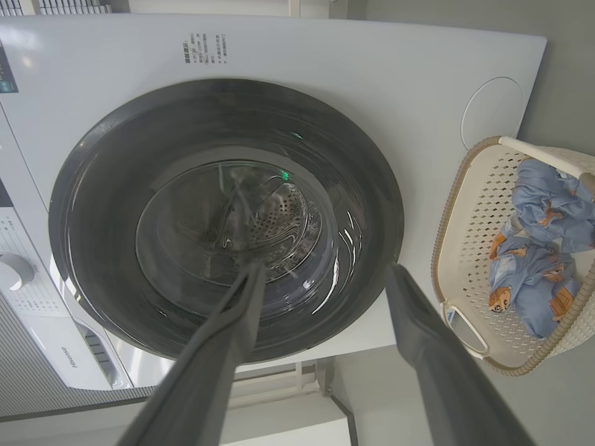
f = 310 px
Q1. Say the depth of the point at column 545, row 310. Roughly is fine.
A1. 37 cm.

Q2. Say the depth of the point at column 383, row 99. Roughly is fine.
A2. 41 cm.

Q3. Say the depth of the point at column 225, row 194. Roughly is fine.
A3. 48 cm.

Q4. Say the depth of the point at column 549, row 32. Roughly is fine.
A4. 43 cm.

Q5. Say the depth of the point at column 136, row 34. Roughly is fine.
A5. 35 cm.

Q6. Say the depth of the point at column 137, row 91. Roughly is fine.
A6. 37 cm.

